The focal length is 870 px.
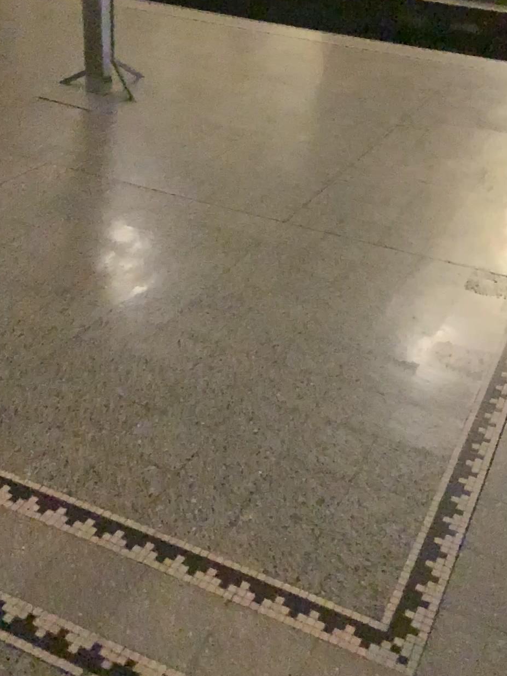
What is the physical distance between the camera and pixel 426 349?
280cm

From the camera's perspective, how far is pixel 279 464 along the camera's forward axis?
89.5 inches

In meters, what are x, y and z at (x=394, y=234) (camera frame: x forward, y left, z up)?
(3.55, -0.58, 0.43)

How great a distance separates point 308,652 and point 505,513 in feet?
2.22

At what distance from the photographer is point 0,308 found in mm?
2865

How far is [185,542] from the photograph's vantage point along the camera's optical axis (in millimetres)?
2013

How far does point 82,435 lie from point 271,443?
0.50 m

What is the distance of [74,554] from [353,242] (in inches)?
75.3

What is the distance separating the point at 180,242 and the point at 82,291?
1.76 ft

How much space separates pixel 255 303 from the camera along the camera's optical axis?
9.82ft

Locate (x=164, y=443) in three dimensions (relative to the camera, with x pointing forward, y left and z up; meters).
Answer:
(2.31, 0.23, -0.28)

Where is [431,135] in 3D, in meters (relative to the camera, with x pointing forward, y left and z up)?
(4.68, -0.97, 1.10)

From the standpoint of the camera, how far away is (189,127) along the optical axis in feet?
14.9

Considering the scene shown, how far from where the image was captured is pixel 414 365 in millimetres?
2711

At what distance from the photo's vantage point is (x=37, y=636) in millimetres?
1757

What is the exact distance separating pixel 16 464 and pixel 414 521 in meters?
0.99

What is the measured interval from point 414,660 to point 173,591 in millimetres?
520

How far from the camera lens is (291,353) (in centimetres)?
273
